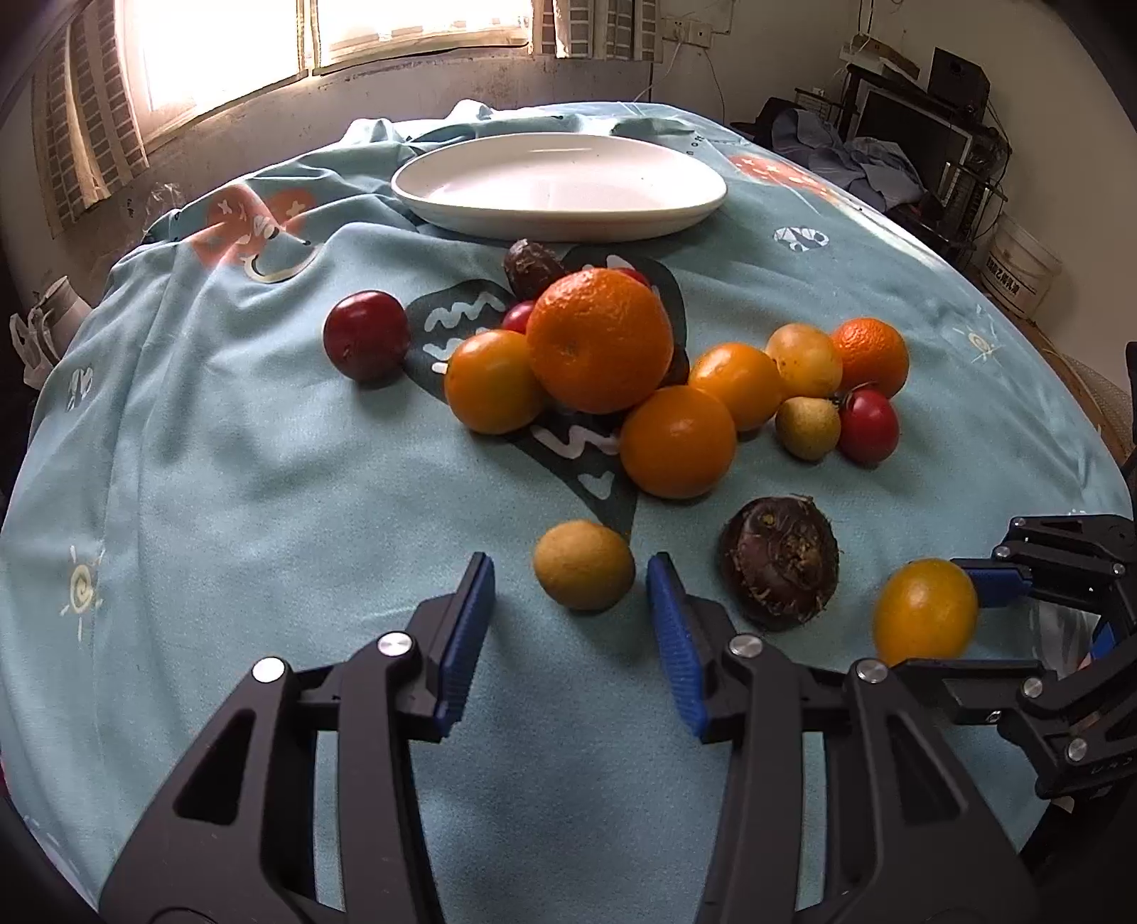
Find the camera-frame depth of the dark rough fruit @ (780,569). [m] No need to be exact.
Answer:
~0.11m
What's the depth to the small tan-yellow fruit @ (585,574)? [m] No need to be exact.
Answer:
~0.11m
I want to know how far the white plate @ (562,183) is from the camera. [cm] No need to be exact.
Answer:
~32cm
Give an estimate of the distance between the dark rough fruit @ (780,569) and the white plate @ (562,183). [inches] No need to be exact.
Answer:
~13in
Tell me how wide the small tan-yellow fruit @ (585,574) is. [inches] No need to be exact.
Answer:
~1in
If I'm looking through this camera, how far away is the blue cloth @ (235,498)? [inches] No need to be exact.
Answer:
~5in
